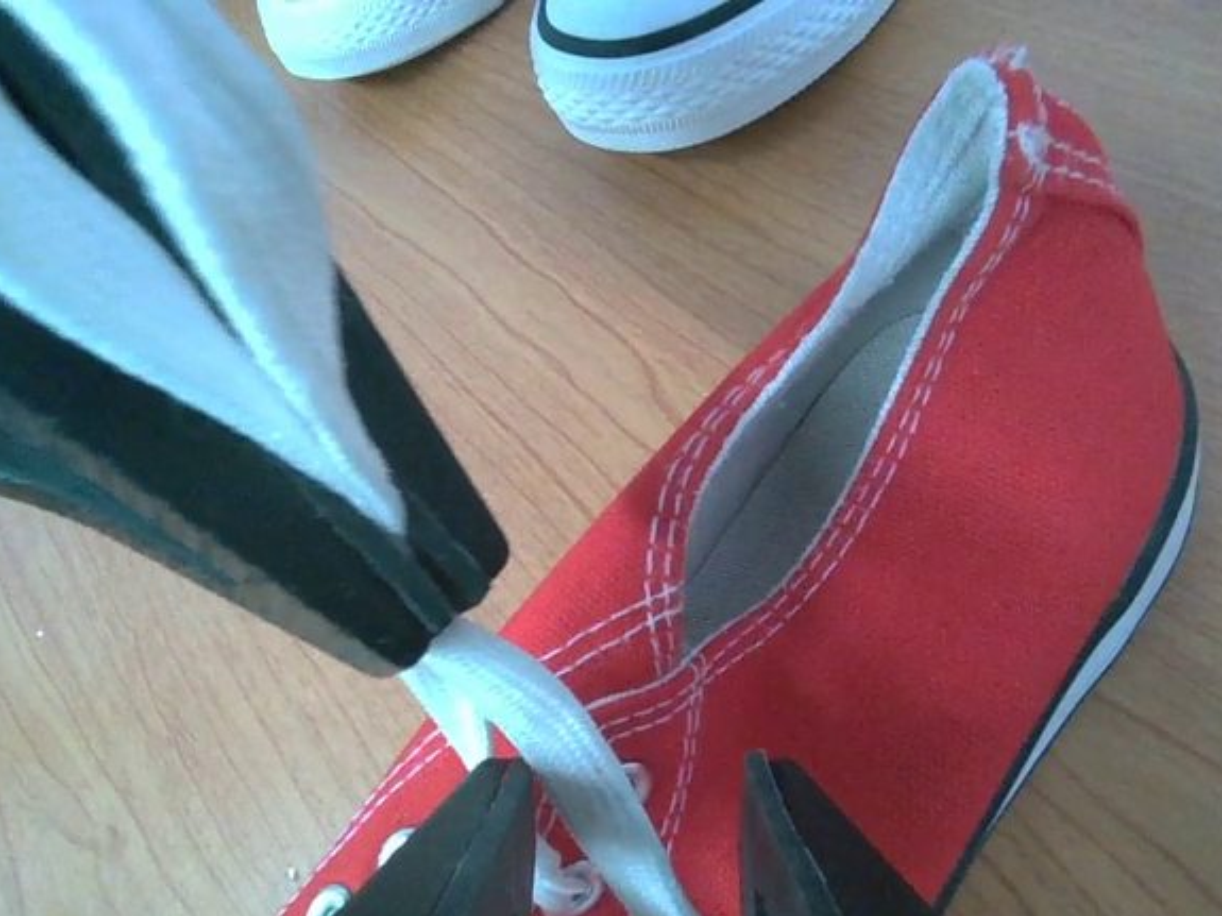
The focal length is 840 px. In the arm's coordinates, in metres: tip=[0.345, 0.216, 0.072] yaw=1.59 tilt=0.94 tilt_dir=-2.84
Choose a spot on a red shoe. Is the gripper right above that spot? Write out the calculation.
Red shoe: at (895, 547)
Where the gripper would land: (634, 803)
Error right in the image ≈ 0.031 m
Error up in the image ≈ 0.034 m
Image right, in the arm's axes = (cos(yaw), sin(yaw)) = (cos(1.59), sin(1.59)) = (-0.019, 1.000)
Image up, in the arm's axes = (-sin(yaw), cos(yaw)) = (-1.000, -0.019)
Move = error right × image right + error up × image up = 0.031 × (-0.019, 1.000) + 0.034 × (-1.000, -0.019) = (-0.035, 0.030) m
Goal = tip + move = (0.345, 0.216) + (-0.035, 0.030) = (0.310, 0.246) m
Distance to move = √((-0.035)² + 0.030²) = 0.046 m
Lined up (within 0.02 m)? 0.046 ≥ 0.02, so no
